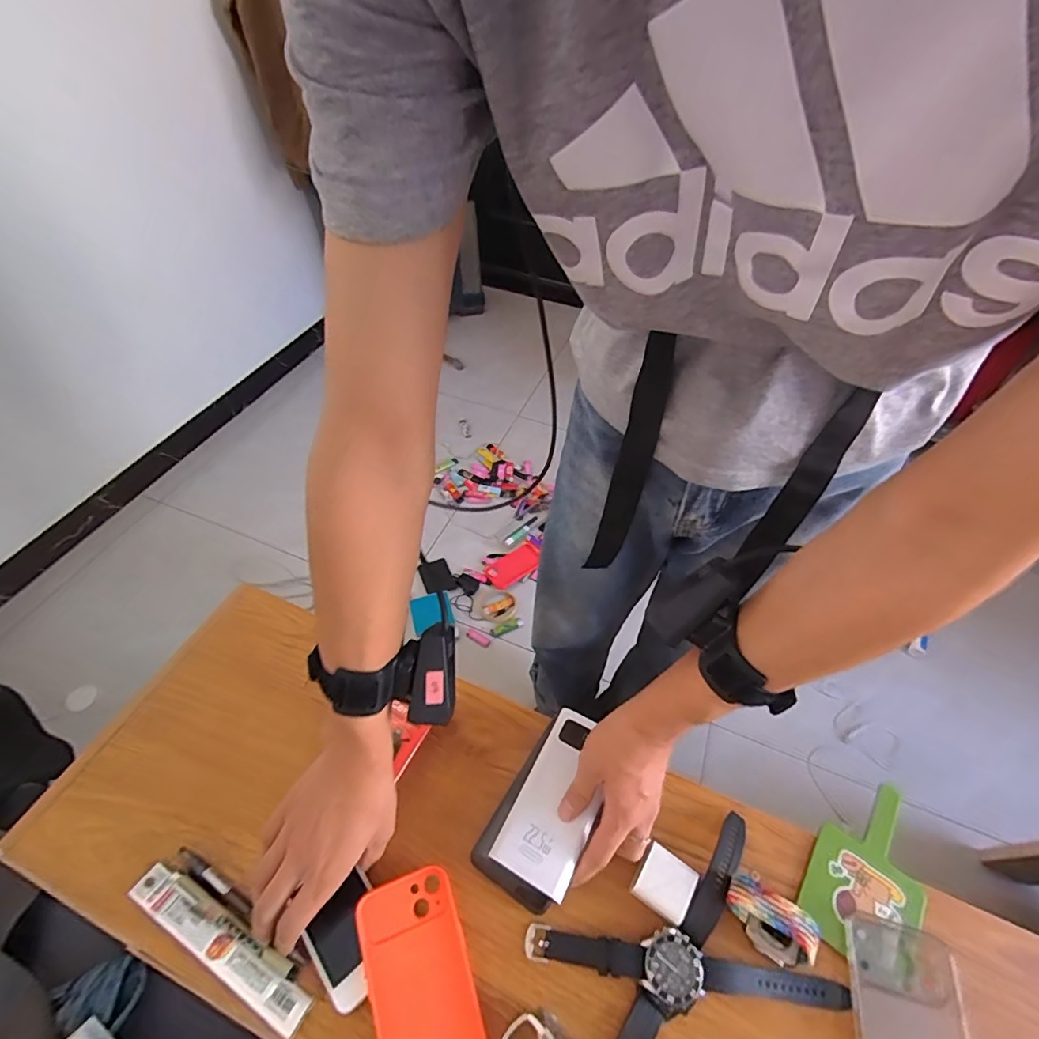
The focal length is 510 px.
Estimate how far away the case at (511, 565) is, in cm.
138.7
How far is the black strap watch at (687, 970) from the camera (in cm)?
39.9
